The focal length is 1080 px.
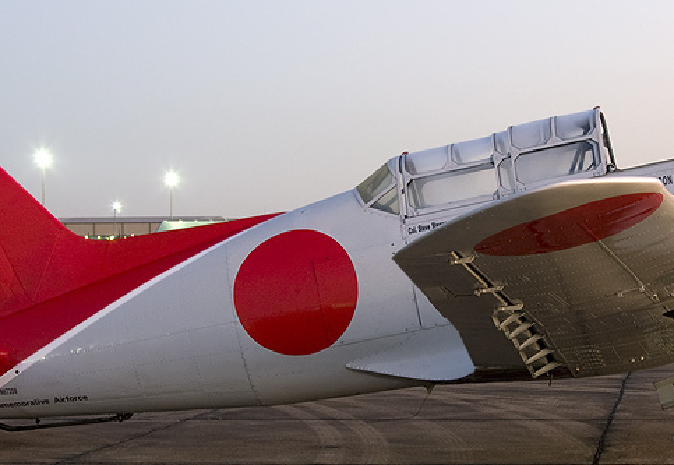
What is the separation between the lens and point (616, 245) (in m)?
6.08

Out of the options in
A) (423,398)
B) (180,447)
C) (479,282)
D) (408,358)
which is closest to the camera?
(479,282)

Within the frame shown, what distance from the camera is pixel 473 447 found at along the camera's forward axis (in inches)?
348

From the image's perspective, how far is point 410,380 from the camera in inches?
311

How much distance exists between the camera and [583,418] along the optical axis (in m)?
10.3

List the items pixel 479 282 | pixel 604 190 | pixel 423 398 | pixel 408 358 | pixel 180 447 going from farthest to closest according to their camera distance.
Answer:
pixel 423 398, pixel 180 447, pixel 408 358, pixel 479 282, pixel 604 190

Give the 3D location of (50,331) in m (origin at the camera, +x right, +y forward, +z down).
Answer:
(-2.24, 8.66, 0.78)

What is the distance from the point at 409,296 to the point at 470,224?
7.71 feet

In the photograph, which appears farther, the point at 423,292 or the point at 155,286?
the point at 155,286

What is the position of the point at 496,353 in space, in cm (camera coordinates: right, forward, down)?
(115, 771, 88)

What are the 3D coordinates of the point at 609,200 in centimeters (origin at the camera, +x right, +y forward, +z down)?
(142, 555, -17)

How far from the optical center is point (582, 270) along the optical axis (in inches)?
250

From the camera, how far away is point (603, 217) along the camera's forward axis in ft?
18.7

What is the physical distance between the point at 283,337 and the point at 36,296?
2.20 meters

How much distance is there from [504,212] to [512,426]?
16.0ft

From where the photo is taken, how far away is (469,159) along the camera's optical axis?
803 cm

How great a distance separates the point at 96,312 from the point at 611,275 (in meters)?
4.17

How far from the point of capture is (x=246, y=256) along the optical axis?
846 centimetres

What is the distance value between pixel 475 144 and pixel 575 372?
1.85 m

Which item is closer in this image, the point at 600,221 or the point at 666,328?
the point at 600,221

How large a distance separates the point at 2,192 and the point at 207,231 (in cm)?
182

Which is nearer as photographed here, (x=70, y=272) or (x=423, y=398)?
(x=70, y=272)

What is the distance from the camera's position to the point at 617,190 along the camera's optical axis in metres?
5.47
